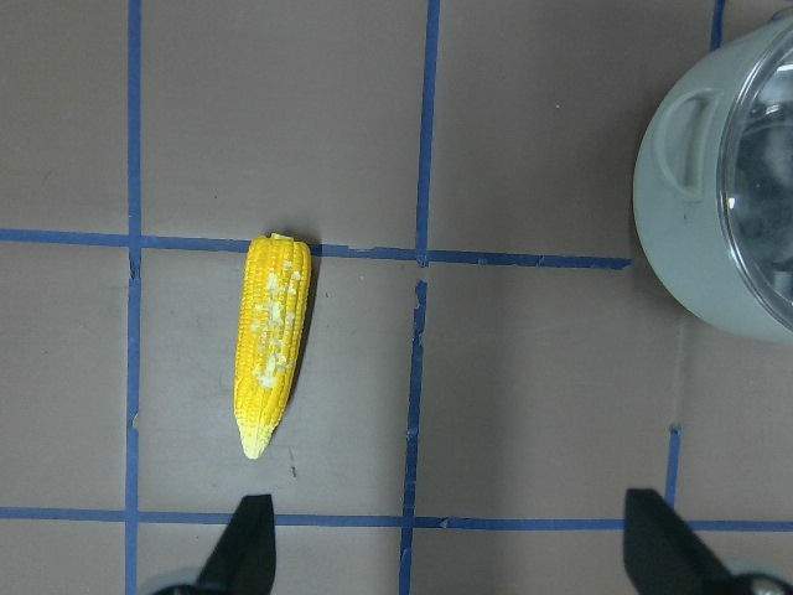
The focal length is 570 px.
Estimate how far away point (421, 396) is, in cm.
50.3
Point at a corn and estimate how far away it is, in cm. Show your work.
Position in the image: (279, 260)
Opposite edges: (256, 457), (281, 235)
Span in pixels = √((281 − 256)² + (457 − 235)²) = 223 px
Physical span ≈ 18.3 cm
Depth = focal length × physical span ÷ span in pixels = 570 × 18.3 ÷ 223 = 46.8 cm
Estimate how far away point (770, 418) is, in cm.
52.3
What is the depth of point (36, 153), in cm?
46.3
